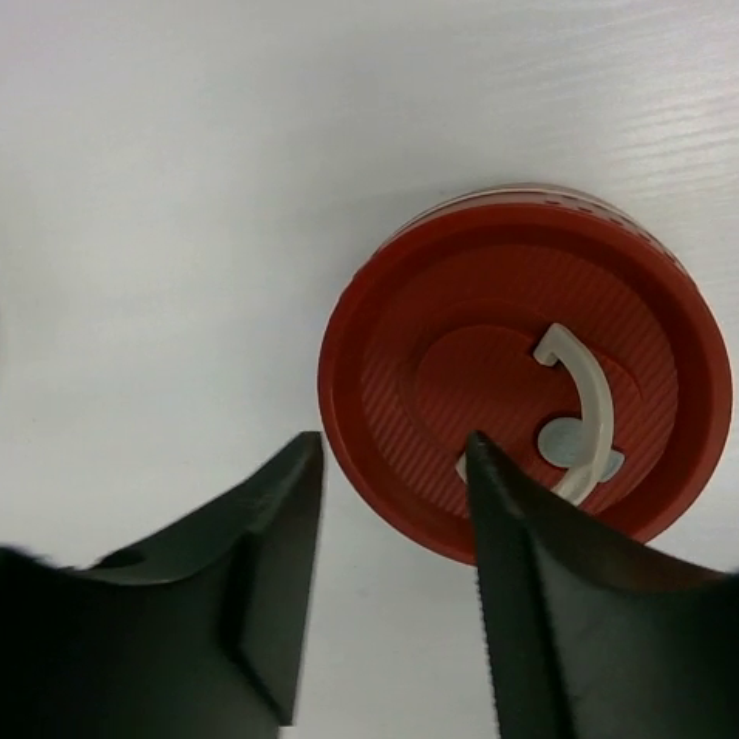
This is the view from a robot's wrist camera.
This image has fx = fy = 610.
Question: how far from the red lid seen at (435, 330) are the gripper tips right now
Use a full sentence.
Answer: From the fingertips, the distance to the red lid comes to 1.6 inches.

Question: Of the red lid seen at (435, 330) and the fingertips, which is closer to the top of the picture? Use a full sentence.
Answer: The red lid seen at (435, 330) is nearer the top of the picture than the fingertips.

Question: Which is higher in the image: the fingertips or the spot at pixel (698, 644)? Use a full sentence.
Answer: The fingertips are higher in the image.

